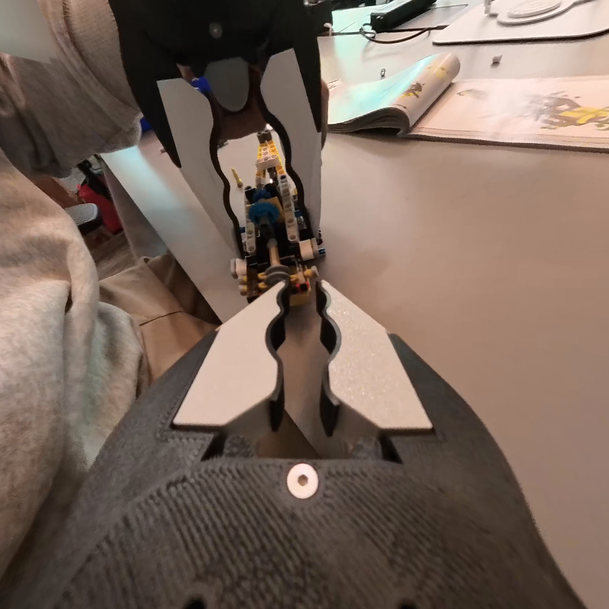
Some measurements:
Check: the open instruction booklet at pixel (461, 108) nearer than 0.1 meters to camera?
No
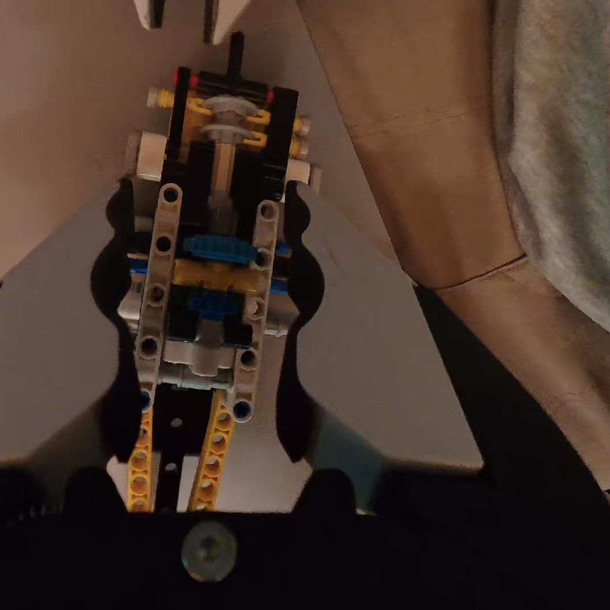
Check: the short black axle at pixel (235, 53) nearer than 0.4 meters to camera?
Yes
